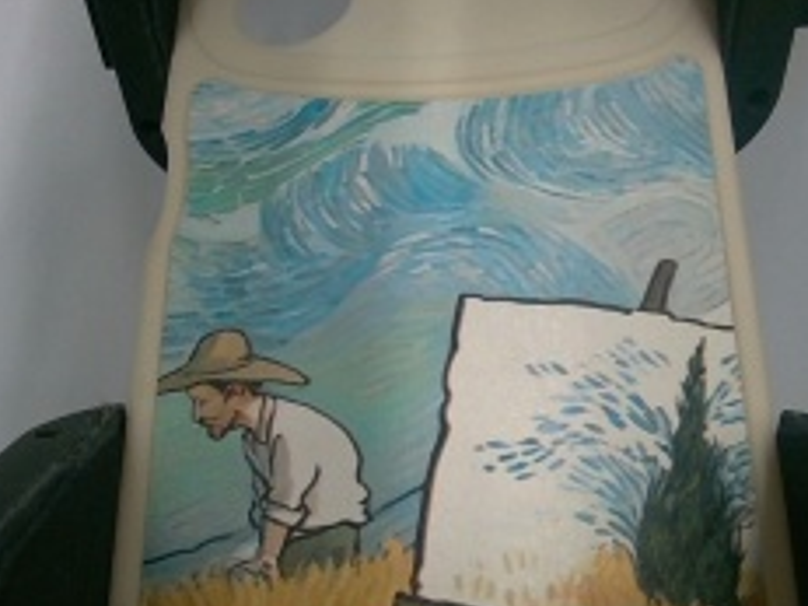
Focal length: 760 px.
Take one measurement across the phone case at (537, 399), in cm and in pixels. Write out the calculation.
Actual span ≈ 7.0 cm
Opposite edges: (134, 399), (767, 399)
Apparent span = 767 - 134 = 633 px
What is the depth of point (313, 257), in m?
0.09
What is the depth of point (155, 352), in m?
0.09
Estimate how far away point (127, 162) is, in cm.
21.4
